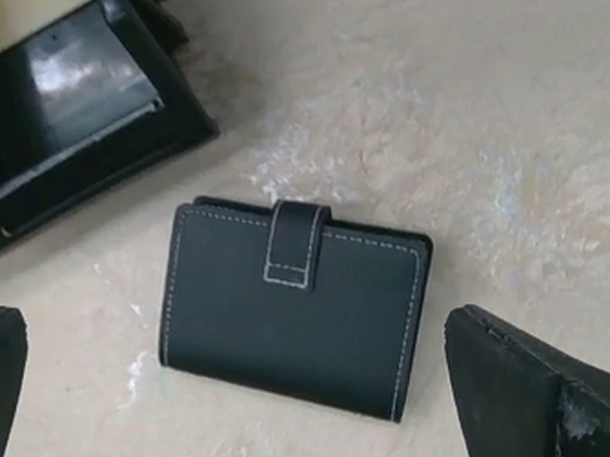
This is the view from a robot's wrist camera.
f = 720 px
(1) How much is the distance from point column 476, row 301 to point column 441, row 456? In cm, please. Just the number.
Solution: 6.5
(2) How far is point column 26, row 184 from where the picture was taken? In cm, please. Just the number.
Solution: 28.8
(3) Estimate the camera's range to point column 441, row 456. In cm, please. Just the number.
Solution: 29.6
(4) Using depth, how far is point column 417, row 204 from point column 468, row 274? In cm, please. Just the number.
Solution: 3.5
